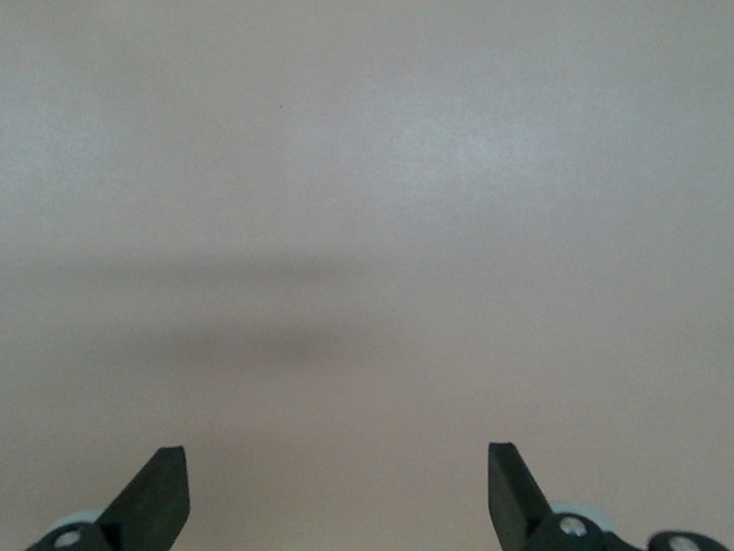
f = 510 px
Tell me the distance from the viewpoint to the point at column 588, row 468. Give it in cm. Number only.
64.3
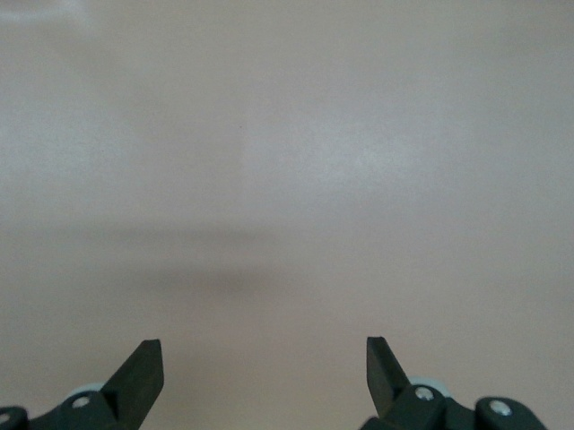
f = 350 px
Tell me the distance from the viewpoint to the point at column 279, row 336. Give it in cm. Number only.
63.9
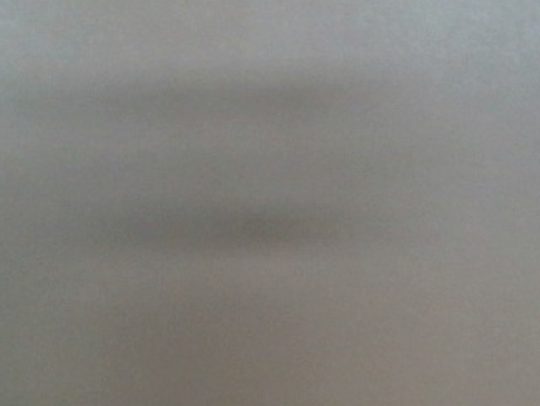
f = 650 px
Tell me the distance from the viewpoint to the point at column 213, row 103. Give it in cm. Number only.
51.4
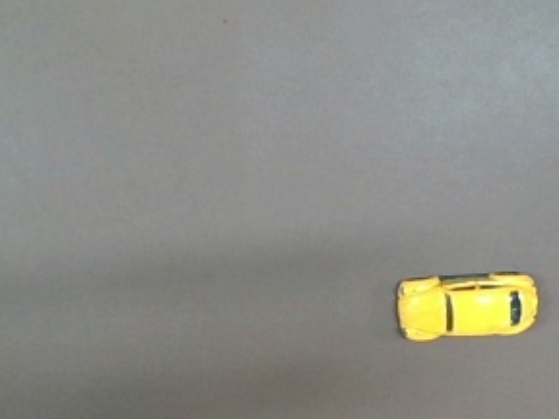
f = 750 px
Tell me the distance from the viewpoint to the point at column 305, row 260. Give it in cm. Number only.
58.9
